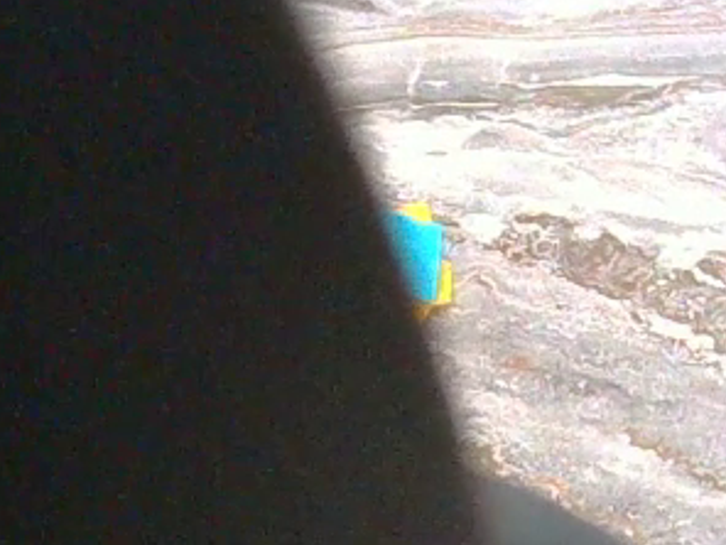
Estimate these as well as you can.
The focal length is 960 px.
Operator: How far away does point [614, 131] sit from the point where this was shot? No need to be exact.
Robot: 40 centimetres
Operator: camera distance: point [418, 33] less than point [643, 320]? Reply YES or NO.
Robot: NO
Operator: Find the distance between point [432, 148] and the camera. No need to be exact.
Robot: 41 centimetres
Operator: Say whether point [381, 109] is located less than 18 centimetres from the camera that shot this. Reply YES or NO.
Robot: NO
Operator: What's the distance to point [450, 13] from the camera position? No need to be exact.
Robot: 47 centimetres
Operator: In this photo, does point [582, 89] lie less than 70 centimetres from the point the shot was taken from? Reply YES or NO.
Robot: YES
